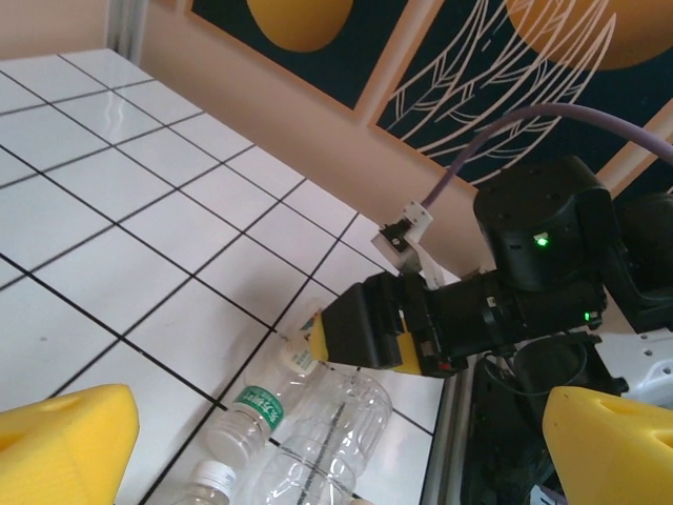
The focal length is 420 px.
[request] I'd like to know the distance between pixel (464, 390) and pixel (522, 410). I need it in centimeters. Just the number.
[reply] 8.2
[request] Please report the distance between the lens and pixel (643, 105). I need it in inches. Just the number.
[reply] 20.6
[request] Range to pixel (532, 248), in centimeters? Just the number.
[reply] 23.7
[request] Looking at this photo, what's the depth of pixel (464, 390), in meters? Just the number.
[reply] 0.482
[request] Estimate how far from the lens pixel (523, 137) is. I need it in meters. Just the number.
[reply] 0.590
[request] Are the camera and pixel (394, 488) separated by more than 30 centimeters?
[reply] yep
